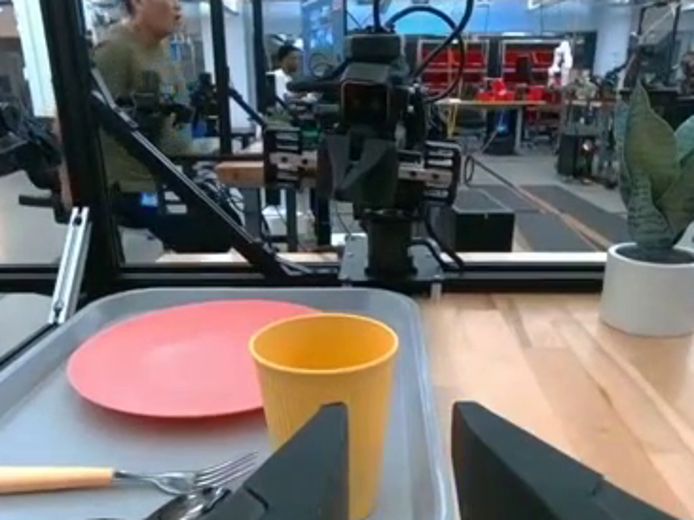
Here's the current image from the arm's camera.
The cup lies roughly 26 cm from the fingertips.
